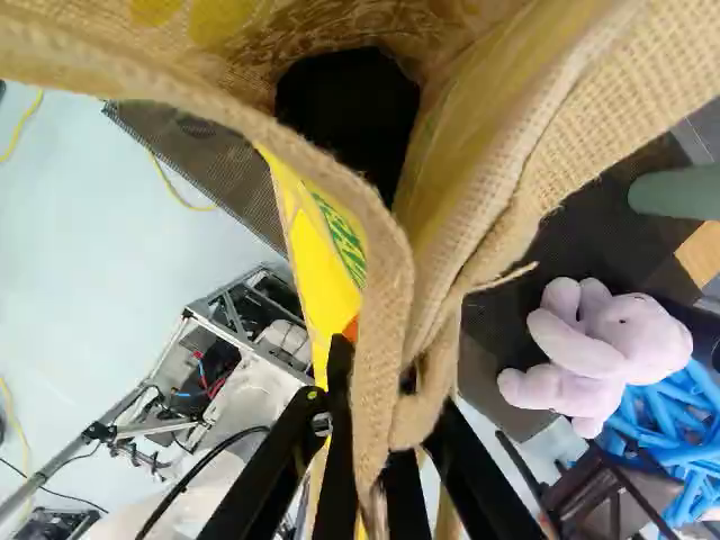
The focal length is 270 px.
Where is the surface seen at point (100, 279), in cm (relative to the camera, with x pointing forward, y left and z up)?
(121.7, 125.4, 0.6)

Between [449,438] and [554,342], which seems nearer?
[449,438]

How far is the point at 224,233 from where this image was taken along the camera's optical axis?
3.863 ft

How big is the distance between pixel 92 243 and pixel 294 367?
117.2 cm

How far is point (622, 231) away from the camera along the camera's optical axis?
51.4 centimetres

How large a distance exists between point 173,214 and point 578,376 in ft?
4.834

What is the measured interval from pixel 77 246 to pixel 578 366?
6.046 ft

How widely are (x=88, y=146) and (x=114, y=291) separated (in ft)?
2.072

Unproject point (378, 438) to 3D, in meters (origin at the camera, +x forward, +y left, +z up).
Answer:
(0.089, -0.003, -0.052)

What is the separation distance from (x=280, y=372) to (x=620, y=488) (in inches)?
48.74

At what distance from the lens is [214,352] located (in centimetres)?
79.4

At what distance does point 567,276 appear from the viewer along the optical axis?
0.540 meters

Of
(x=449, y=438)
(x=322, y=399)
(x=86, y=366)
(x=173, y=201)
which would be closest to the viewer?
(x=449, y=438)

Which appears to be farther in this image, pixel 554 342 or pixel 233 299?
pixel 233 299

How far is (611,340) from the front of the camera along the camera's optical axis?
39.8 centimetres

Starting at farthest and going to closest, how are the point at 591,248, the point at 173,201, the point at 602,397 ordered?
the point at 173,201, the point at 591,248, the point at 602,397

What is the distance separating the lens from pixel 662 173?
44.5cm

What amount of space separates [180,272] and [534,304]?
1.390 m

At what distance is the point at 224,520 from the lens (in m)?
0.078

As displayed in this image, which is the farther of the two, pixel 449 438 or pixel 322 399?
pixel 322 399

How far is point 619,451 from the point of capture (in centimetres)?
133.7

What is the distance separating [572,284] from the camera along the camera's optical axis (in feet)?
1.686

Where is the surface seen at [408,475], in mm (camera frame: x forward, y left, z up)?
(91, -13, -67)
